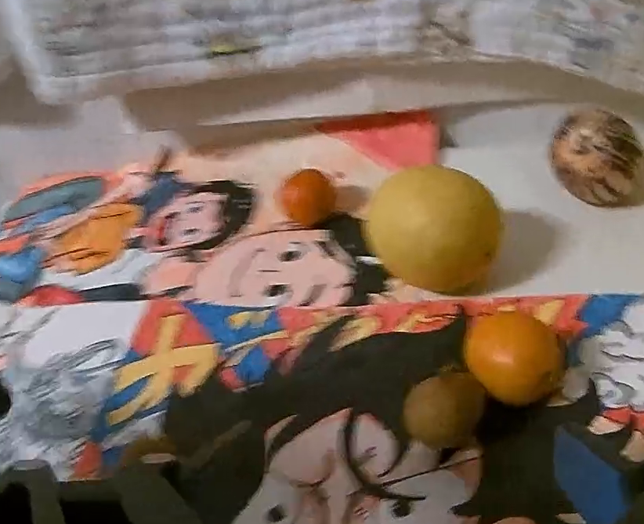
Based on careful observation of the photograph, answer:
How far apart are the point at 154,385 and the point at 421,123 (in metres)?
0.225

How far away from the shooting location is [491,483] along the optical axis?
0.180 metres

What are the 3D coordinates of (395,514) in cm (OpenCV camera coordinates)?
(2.2, 8.3, 18.0)

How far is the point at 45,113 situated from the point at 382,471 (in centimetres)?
40.5

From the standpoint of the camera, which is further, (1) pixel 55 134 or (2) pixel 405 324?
(1) pixel 55 134

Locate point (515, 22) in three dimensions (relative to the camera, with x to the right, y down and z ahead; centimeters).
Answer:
(9.9, -12.9, 28.3)

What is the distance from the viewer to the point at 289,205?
33.1cm

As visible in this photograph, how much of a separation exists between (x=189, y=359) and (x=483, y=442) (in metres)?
0.141

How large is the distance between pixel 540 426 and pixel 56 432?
0.215m

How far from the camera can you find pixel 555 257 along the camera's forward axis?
0.264 metres

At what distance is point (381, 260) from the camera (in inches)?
10.51

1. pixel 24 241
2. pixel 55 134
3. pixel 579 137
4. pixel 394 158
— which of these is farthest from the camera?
pixel 55 134

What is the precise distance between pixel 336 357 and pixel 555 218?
0.137 meters

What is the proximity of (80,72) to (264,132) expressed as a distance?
0.438ft

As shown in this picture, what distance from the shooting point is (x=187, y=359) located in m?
0.268

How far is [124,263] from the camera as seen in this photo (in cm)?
35.8

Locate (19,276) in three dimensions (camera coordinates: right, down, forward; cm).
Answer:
(-21.5, 0.8, 37.5)

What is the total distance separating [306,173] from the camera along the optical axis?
33.1 cm

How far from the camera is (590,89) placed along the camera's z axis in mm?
313

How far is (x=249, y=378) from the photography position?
0.821 feet

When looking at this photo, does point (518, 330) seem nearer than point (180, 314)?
Yes

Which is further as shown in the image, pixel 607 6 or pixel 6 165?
pixel 6 165

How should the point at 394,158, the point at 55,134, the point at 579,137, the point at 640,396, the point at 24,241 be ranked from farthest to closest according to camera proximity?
the point at 55,134, the point at 24,241, the point at 394,158, the point at 579,137, the point at 640,396
